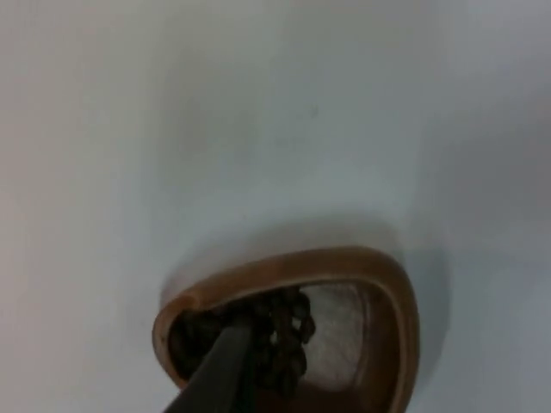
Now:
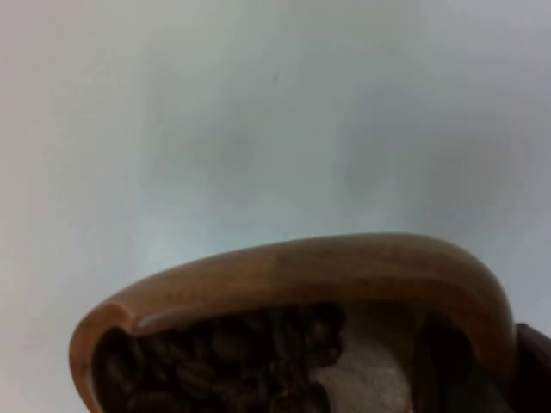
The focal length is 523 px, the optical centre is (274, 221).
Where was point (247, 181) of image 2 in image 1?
[281, 217]
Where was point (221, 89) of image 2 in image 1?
[256, 121]
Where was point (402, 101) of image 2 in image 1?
[450, 137]
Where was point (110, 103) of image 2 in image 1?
[138, 133]
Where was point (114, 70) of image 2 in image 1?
[144, 98]
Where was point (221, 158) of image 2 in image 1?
[254, 193]
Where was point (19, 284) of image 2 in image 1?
[38, 319]
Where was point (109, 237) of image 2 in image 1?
[134, 272]
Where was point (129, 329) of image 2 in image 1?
moved
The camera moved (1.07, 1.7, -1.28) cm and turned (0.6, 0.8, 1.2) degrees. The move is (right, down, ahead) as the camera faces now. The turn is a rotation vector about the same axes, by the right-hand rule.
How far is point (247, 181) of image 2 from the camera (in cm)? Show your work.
In image 1: (281, 217)
Lens distortion: small
Corrected for the turn = (281, 217) rotated by (-0.6, -0.8, -1.2) degrees = (274, 222)
Shift in y = 222 − 181 = 41 px
Pixels from centre = 222 − 221 = 1 px
Depth = (focal length × move down − pixels from centre × move ahead) ÷ shift = (523 × 1.7 − 1 × (-1.28)) ÷ 41 = (889.1 − (-1.28)) ÷ 41 = 890.38 ÷ 41 = 21.7 cm
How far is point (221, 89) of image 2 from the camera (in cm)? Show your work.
In image 1: (256, 121)
Lens distortion: small
Corrected for the turn = (256, 121) rotated by (-0.6, -0.8, -1.2) degrees = (247, 127)
Shift in y = 127 − 89 = 38 px
Pixels from centre = 127 − 221 = -94 px
Depth = (focal length × move down − pixels from centre × move ahead) ÷ shift = (523 × 1.7 − (-94) × (-1.28)) ÷ 38 = (889.1 − 120.32) ÷ 38 = 768.78 ÷ 38 = 20.2 cm
